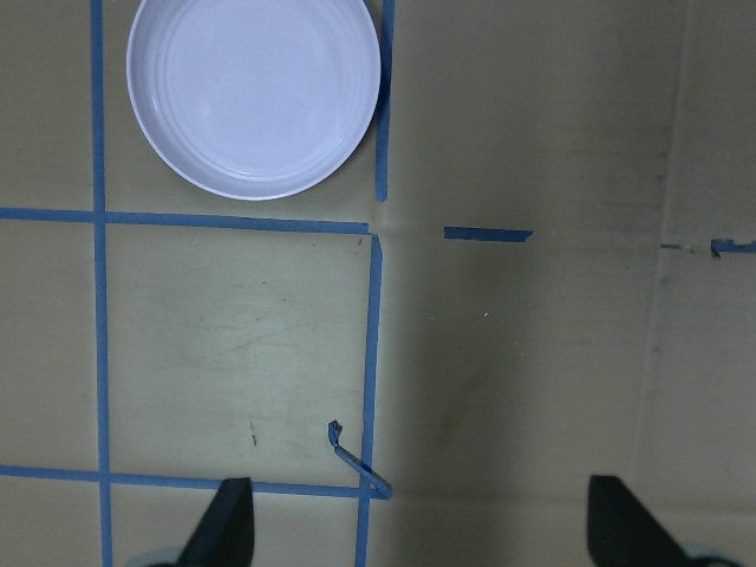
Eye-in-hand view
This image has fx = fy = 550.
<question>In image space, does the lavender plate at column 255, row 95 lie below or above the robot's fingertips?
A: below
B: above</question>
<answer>B</answer>
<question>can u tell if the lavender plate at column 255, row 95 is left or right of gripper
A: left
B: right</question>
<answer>A</answer>
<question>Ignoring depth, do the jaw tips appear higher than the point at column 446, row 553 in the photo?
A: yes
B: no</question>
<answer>A</answer>
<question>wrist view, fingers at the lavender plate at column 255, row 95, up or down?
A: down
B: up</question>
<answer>B</answer>
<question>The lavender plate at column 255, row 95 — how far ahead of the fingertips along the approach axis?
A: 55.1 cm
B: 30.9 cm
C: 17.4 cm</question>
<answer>B</answer>
